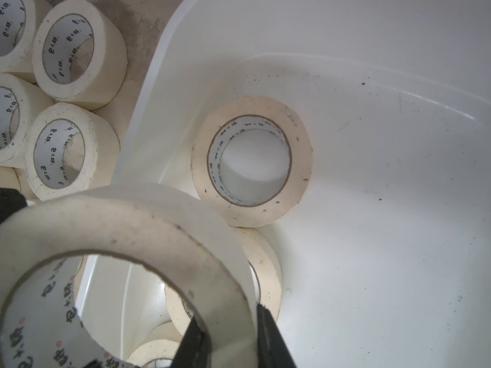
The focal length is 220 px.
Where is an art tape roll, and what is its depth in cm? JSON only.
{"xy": [252, 114], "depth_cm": 21.4}
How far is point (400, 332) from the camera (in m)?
0.209
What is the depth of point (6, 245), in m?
0.071
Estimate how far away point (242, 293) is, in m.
0.071
